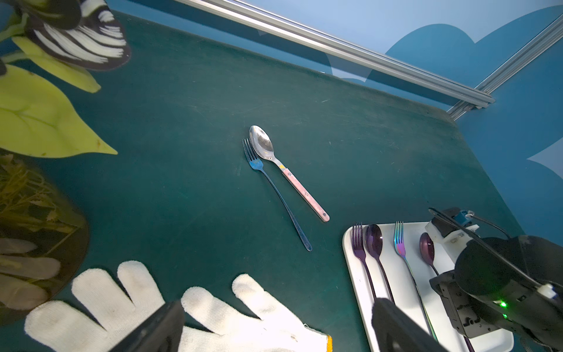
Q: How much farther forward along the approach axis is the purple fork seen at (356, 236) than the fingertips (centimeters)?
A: 20.3 centimeters
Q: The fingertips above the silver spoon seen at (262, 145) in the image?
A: no
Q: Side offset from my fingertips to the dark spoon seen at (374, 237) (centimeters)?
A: right 16.4 centimeters
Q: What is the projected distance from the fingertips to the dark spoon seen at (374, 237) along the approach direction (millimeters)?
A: 201 millimeters
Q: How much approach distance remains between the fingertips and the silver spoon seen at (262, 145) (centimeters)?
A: 28.2 centimeters
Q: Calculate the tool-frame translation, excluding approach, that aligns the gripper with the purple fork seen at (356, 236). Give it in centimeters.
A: right 13.5 centimeters, then down 13.5 centimeters
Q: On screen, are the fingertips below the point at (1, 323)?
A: no
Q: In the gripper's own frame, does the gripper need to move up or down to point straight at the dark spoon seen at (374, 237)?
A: down
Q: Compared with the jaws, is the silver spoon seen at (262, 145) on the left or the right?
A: left
